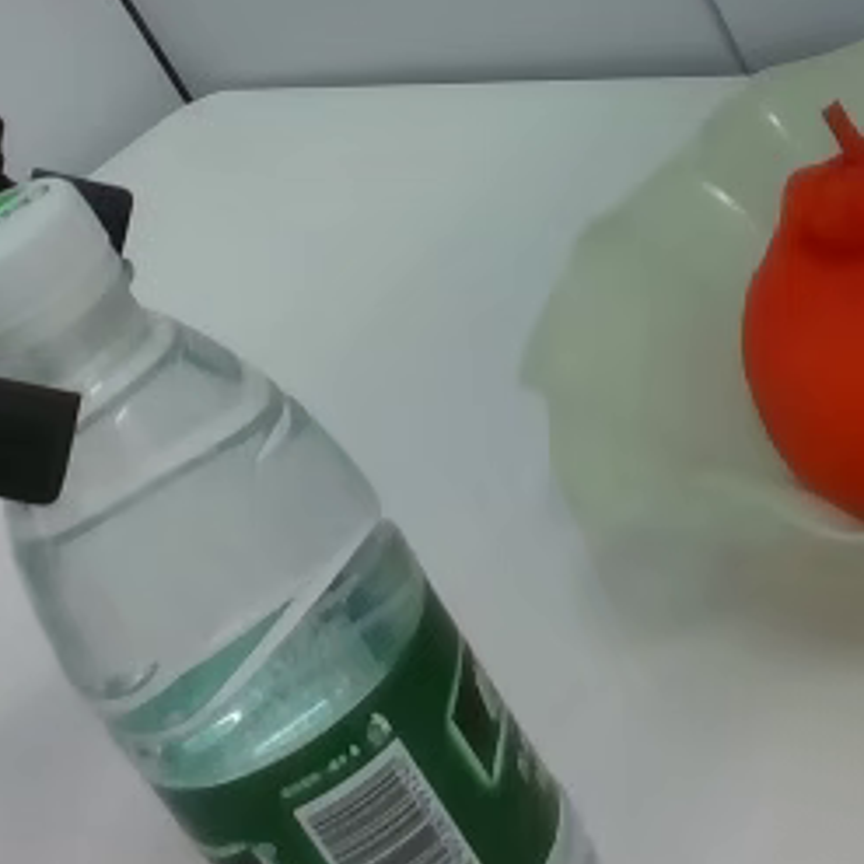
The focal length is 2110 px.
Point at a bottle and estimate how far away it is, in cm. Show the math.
Pixel: (225, 592)
Endpoints: (107, 720), (398, 533)
Size in the image = √((398 - 107)² + (720 - 533)²) = 346 px
Real size ≈ 5.7 cm
Distance = focal length × real size / size in the image = 2110 × 5.7 / 346 = 34.8 cm
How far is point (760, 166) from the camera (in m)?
0.55
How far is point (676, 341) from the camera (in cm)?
51.6
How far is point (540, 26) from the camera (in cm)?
82.2
